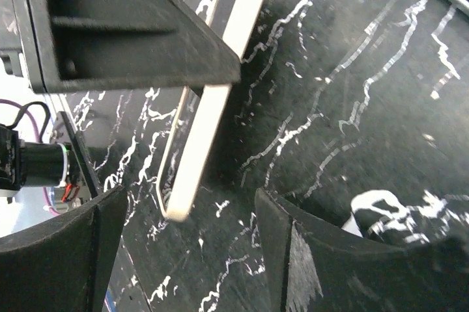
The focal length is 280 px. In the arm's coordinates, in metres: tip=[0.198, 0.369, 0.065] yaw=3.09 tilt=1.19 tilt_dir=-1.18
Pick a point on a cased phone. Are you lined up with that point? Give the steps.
Cased phone: pixel (201, 149)
Spot straight below the gripper: (189, 192)
Offset right in the picture ~ 0.014 m
Offset up in the picture ~ 0.021 m
Picture right, in the arm's axes = (cos(yaw), sin(yaw)) = (cos(3.09), sin(3.09)) = (-0.999, 0.052)
Picture up, in the arm's axes = (-sin(yaw), cos(yaw)) = (-0.052, -0.999)
Move = offset right * picture right + offset up * picture up = 0.014 * (-0.999, 0.052) + 0.021 * (-0.052, -0.999) = (-0.015, -0.020) m
Target = tip + move = (0.198, 0.369) + (-0.015, -0.020) = (0.183, 0.349) m
Length of the move = sqrt((-0.015)**2 + (-0.020)**2) = 0.025 m
Lined up (within 0.02 m)? 0.025 >= 0.02, so no
